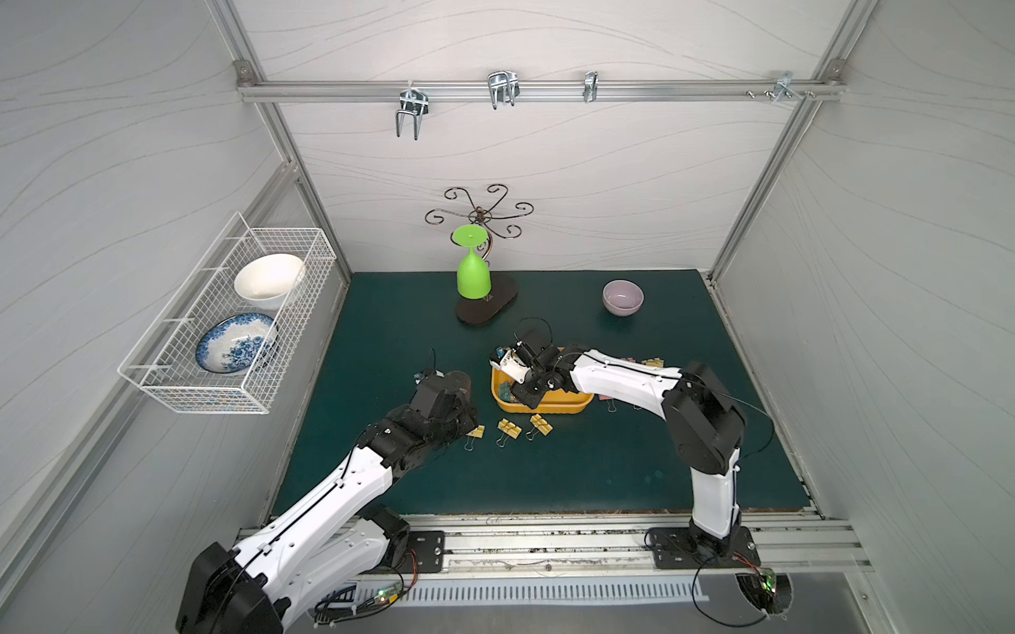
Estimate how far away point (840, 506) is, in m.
0.808
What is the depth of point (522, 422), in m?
0.921
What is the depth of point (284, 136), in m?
0.886
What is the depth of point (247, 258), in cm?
75.7
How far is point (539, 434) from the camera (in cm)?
90.3
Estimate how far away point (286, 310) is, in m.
0.648
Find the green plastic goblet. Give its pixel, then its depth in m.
(474, 277), 0.914 m
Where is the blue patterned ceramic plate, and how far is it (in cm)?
(240, 338), 66.6 cm
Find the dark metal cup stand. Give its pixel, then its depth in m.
(458, 211), 0.939 m
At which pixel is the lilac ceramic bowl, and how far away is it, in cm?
(622, 298), 114.6 cm
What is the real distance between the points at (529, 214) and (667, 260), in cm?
56.1
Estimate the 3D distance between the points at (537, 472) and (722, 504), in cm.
38.2
